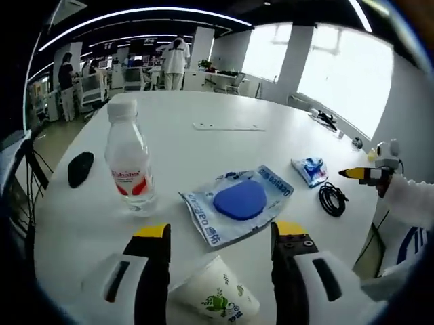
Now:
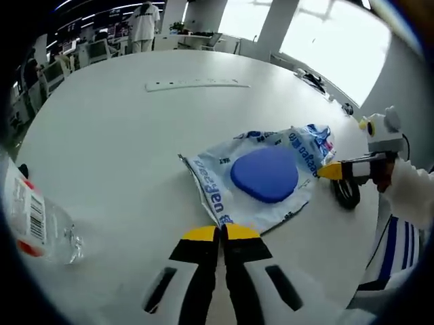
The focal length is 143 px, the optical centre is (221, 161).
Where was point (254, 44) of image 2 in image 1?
[274, 84]
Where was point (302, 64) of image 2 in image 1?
[317, 103]
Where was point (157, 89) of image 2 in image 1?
[202, 128]
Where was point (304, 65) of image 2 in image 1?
[319, 104]
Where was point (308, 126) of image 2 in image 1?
[307, 160]
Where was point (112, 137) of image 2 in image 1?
[177, 154]
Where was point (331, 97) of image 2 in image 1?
[341, 133]
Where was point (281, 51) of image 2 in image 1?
[298, 91]
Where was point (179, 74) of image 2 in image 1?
[215, 118]
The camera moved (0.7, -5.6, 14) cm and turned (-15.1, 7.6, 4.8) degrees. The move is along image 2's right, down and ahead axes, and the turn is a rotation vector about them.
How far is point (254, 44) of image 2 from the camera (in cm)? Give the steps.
Same point in image 1: (274, 84)
Lens distortion: too large to triangulate
Estimated depth ~ 115.9 cm
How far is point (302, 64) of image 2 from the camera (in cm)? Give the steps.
Same point in image 1: (317, 103)
Lens distortion: too large to triangulate
Estimated depth ~ 173.0 cm
